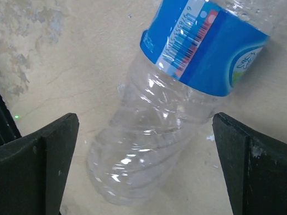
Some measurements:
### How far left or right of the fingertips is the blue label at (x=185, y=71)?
0.8 inches to the right

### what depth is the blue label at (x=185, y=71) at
Around 4.4 inches

